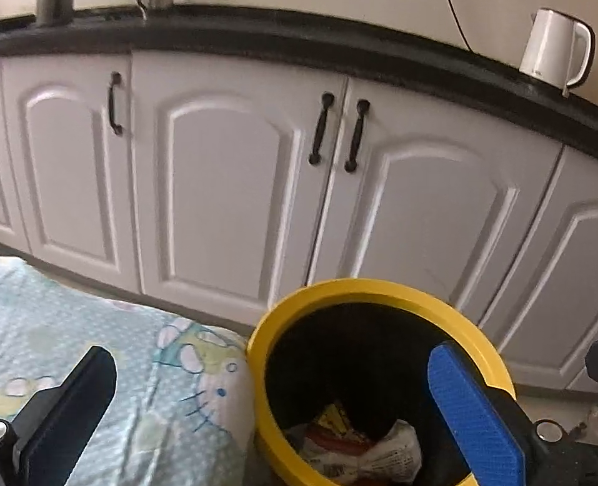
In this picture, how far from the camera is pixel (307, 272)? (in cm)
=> The camera is 77.9 centimetres from pixel (307, 272).
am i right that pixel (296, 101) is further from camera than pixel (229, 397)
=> yep
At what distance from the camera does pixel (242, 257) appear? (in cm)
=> The depth is 79.1 centimetres.
